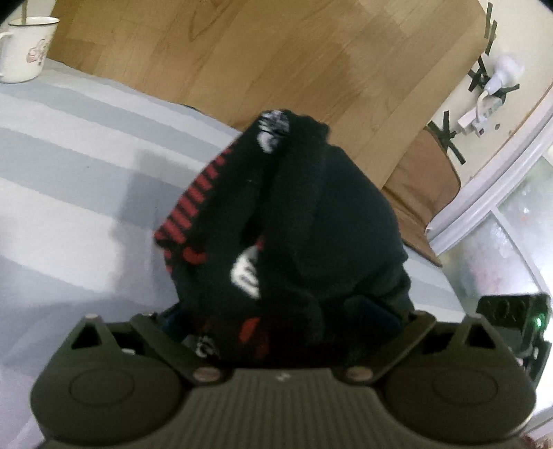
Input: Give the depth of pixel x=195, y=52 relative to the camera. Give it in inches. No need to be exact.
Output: 12 in
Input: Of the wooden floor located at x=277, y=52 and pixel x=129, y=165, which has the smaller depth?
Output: pixel x=129, y=165
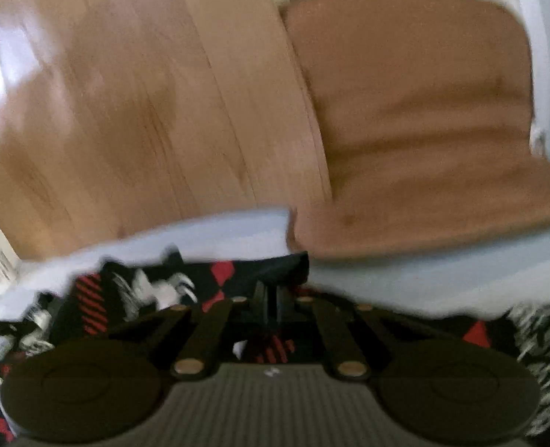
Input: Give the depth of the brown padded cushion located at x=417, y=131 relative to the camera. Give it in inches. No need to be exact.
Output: 12 in
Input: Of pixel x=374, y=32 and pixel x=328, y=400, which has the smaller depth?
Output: pixel x=328, y=400
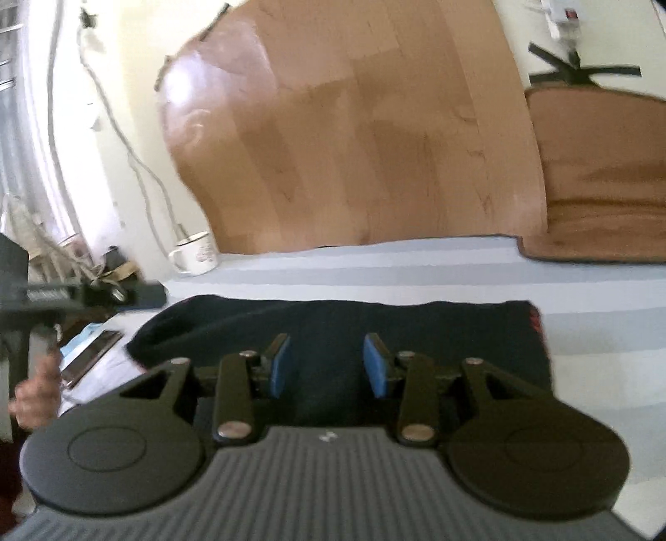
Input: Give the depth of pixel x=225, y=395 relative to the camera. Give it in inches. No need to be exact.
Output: 3 in
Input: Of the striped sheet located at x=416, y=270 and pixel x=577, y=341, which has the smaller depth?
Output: pixel x=577, y=341
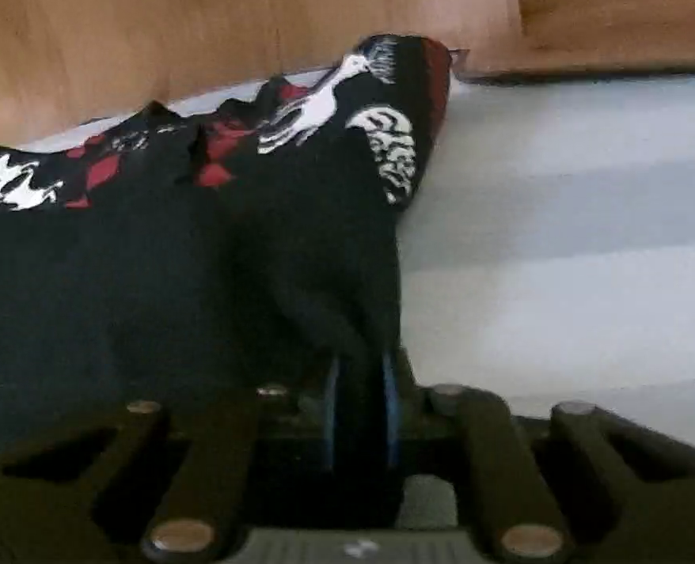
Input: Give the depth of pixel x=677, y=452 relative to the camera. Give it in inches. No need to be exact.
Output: 3 in
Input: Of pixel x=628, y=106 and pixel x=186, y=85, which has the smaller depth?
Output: pixel x=628, y=106
